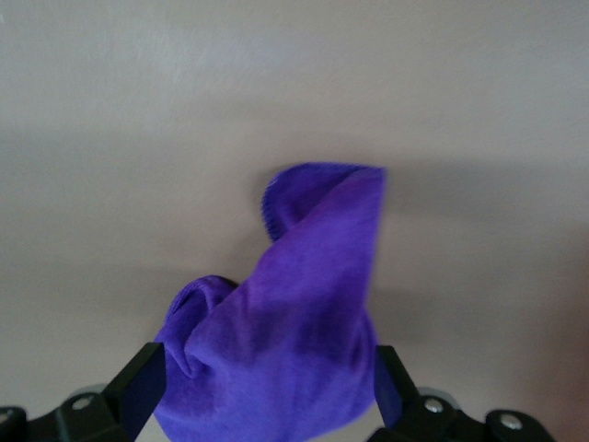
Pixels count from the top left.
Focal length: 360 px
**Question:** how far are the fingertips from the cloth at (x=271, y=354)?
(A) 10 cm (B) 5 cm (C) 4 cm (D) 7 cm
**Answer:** C

